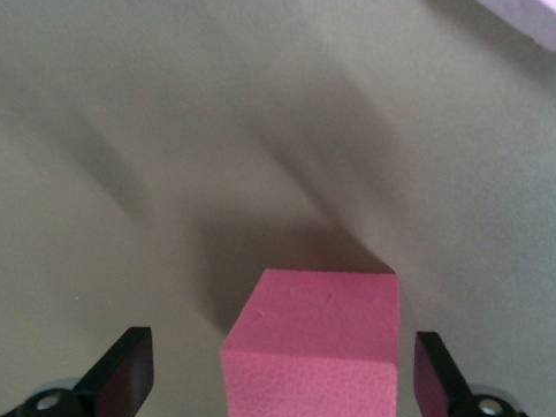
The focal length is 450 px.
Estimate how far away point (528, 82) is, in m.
0.16
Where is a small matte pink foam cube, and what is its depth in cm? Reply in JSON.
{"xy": [310, 350], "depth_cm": 15.0}
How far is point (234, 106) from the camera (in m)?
0.18
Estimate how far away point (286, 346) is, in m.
0.15
